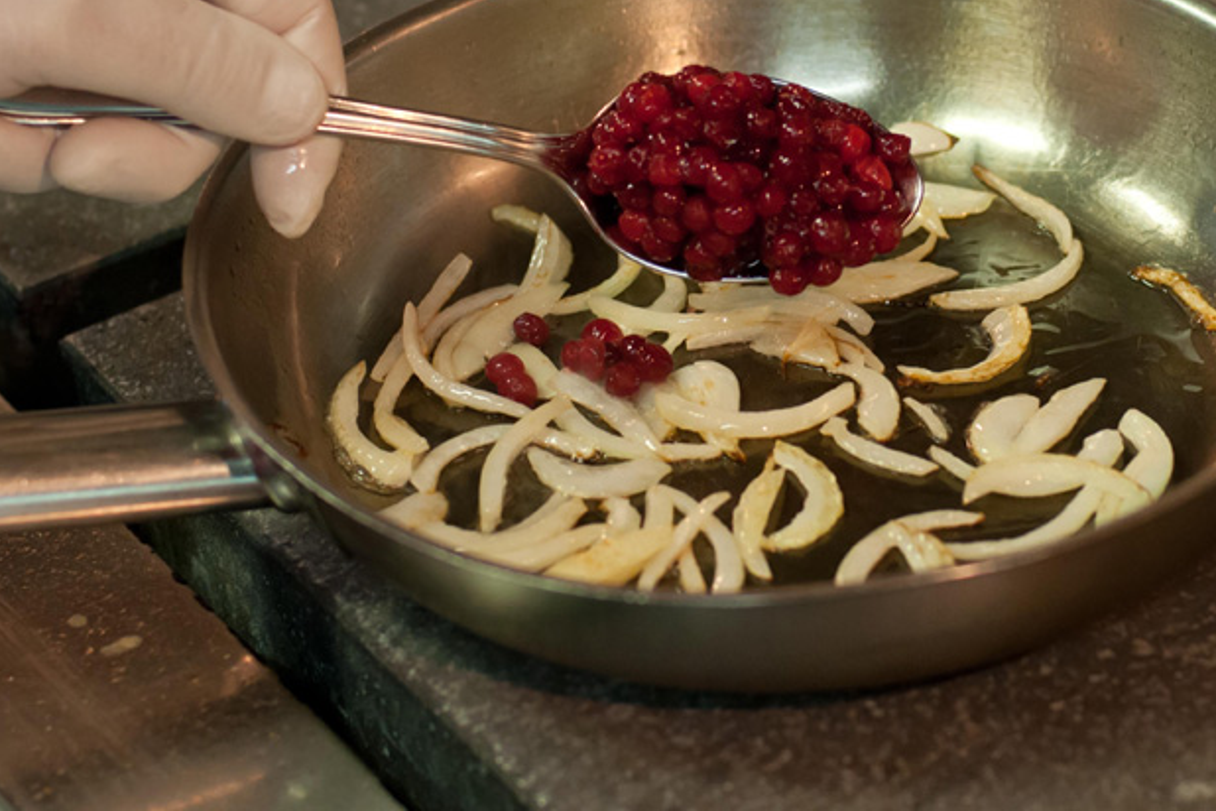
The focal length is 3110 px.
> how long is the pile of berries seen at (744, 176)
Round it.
7 cm
